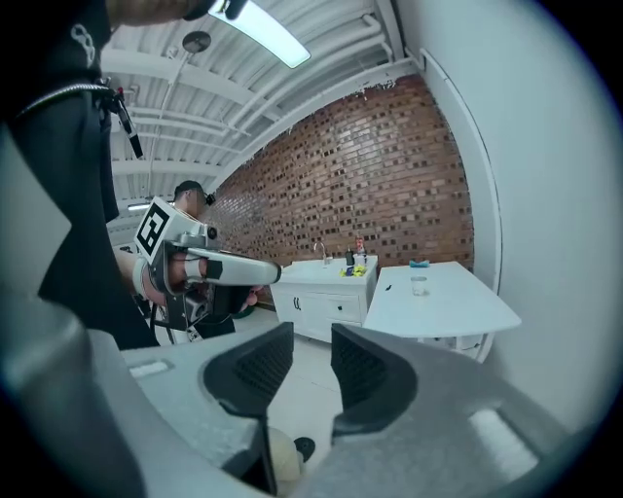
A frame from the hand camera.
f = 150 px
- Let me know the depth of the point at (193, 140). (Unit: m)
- 1.28 m
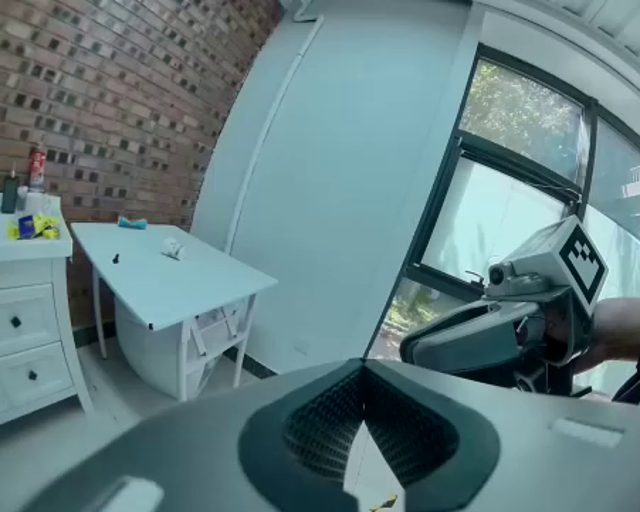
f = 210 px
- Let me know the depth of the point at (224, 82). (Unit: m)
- 1.15 m
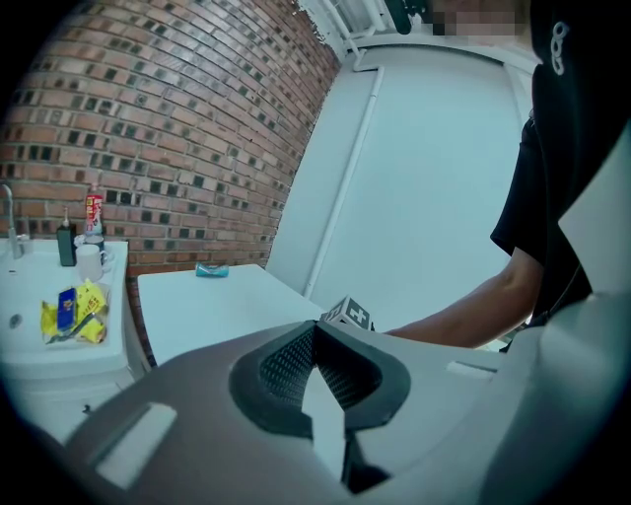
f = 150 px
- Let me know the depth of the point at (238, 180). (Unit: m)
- 0.67 m
